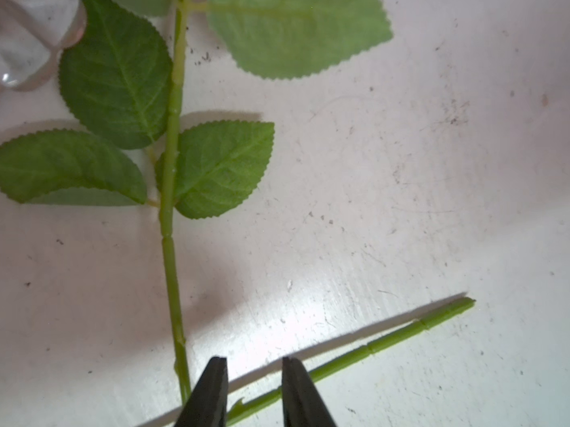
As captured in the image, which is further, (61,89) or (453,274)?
(453,274)

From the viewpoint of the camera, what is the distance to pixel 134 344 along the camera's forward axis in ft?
0.34

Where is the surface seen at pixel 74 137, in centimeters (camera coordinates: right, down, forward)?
(-7.6, -2.6, 9.0)

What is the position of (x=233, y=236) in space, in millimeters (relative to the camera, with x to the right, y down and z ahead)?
(-23, 9, 116)

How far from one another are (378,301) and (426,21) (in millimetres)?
132

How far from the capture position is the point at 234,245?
117 mm

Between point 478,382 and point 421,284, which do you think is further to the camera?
point 478,382

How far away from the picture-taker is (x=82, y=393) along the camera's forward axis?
0.10 meters

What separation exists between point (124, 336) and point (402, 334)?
13.7cm

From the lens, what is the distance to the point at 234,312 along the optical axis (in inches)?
4.67

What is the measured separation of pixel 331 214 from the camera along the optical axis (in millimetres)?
132

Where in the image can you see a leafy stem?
(169, 191)

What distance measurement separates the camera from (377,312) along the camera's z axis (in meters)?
0.14

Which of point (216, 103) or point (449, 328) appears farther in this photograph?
point (449, 328)

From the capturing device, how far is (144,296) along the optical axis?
0.344ft

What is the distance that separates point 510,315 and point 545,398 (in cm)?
6.9

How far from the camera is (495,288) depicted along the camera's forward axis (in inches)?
6.83

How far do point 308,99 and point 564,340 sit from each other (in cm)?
22.6
